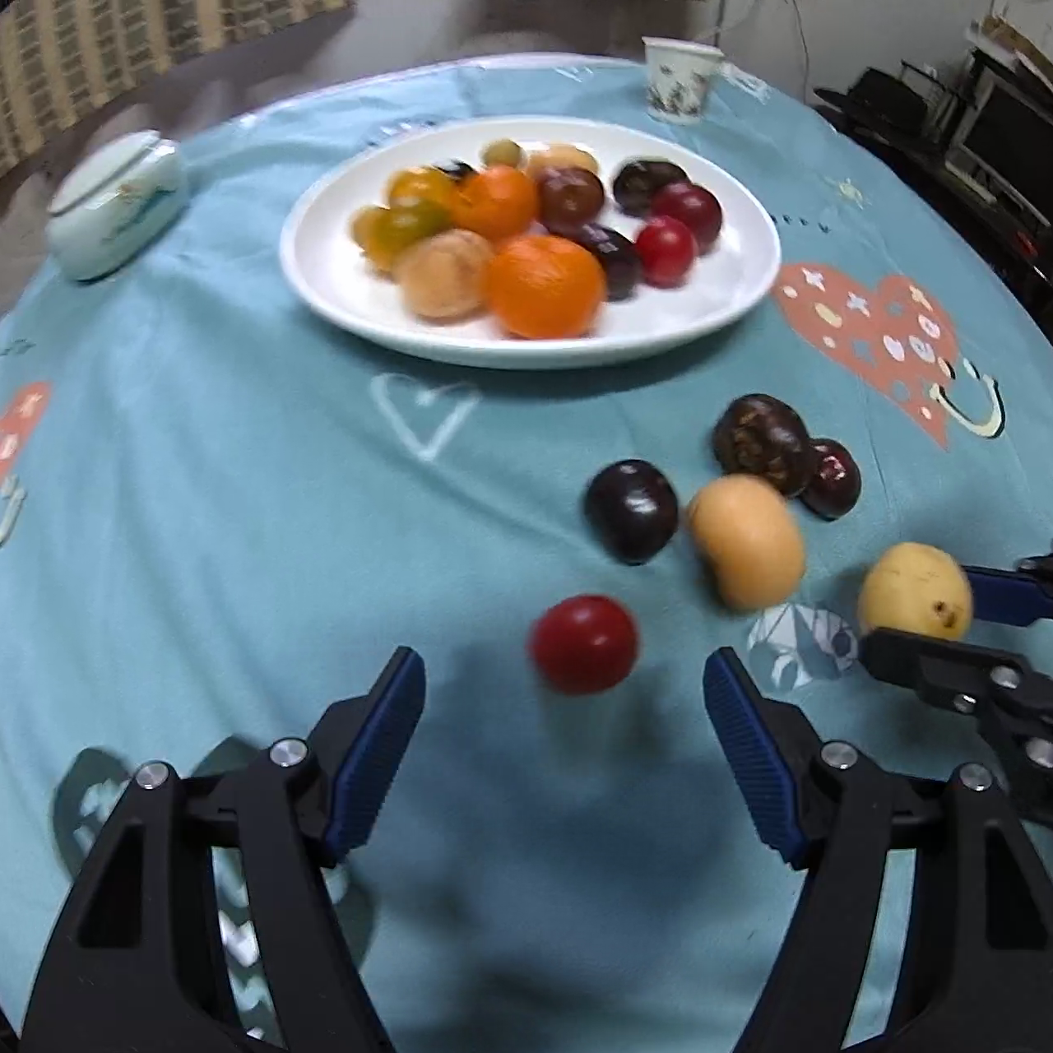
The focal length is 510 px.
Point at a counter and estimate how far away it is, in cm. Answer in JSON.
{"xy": [193, 494], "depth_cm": 16.6}
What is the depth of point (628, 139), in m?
0.267
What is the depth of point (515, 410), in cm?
19.1
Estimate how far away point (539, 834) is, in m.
0.130
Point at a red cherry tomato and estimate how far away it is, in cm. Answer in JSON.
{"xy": [584, 644], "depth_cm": 13.5}
